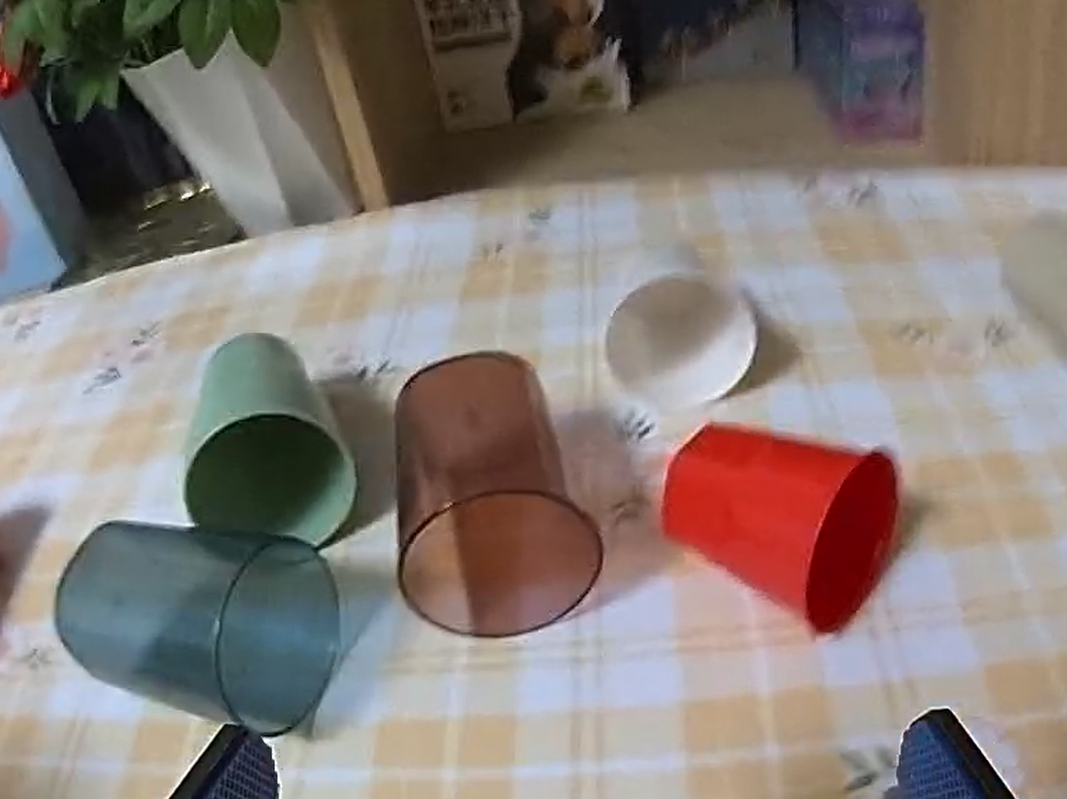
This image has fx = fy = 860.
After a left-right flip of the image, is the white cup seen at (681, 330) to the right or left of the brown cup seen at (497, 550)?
left

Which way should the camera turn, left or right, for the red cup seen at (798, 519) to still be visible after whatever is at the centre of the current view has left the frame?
right

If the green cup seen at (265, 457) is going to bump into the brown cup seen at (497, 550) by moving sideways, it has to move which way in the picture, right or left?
right

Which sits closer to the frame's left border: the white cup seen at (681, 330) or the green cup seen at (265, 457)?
the green cup

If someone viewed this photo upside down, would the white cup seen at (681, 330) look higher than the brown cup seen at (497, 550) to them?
no

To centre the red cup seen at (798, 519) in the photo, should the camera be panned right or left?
right

